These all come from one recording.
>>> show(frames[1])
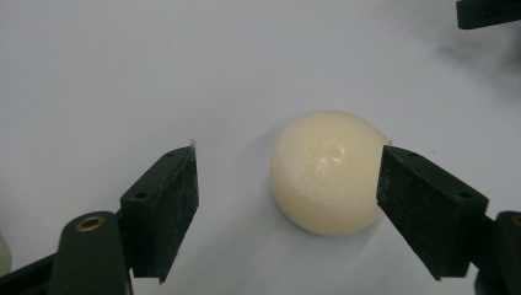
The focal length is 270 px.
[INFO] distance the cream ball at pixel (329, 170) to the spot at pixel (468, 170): 10.9 centimetres.
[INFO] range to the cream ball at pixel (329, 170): 12.9 centimetres.
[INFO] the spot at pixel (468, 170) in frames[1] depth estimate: 17.1 centimetres.
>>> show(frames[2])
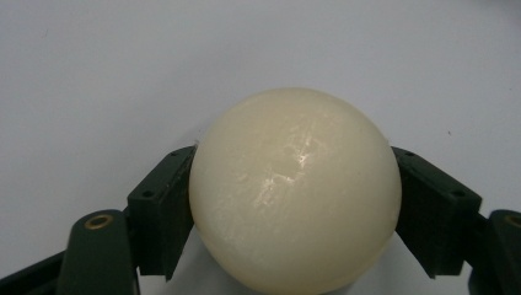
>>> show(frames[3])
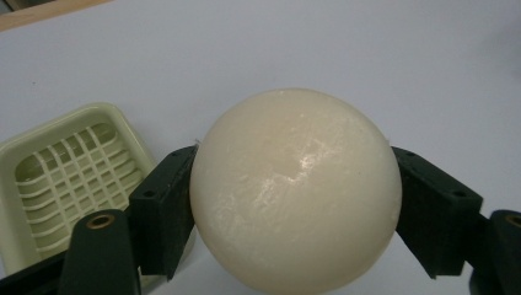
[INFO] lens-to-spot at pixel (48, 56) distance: 25.3 centimetres.
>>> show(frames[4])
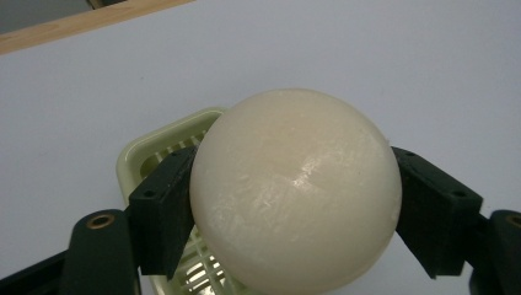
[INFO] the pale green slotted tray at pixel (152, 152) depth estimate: 17.8 centimetres.
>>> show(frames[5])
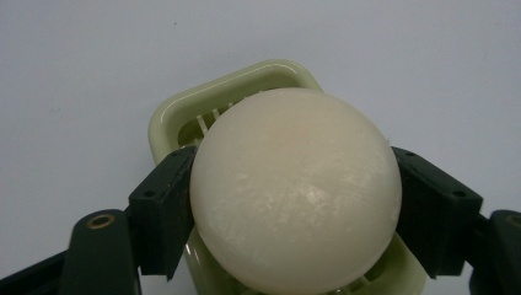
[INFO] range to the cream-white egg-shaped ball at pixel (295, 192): 6.8 centimetres.
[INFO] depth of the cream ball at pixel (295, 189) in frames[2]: 6.7 centimetres.
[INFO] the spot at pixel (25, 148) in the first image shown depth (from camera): 17.0 centimetres.
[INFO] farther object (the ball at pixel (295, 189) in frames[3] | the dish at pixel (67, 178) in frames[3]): The dish.
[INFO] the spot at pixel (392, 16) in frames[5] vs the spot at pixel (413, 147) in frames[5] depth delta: 4.0 centimetres.
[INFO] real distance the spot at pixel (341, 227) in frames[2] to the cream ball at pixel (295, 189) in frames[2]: 1.4 centimetres.
